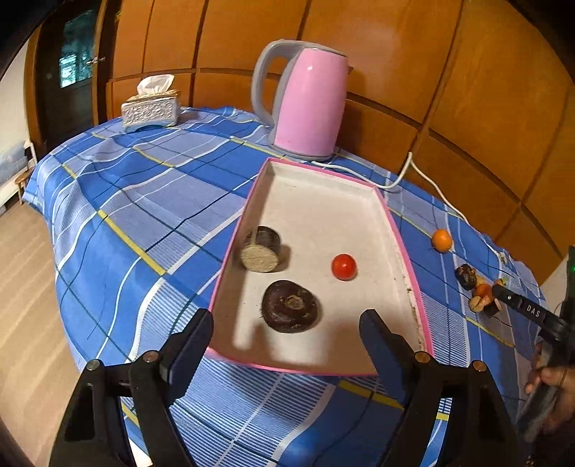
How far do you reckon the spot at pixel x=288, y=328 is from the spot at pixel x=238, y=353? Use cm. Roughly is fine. 4 cm.
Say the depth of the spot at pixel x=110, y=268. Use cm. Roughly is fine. 18 cm.
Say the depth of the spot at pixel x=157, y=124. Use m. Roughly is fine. 0.47 m.
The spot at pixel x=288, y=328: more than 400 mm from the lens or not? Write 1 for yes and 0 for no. 0
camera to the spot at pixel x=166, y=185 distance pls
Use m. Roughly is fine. 0.29 m.
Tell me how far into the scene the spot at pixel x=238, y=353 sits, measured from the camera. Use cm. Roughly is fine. 15 cm.
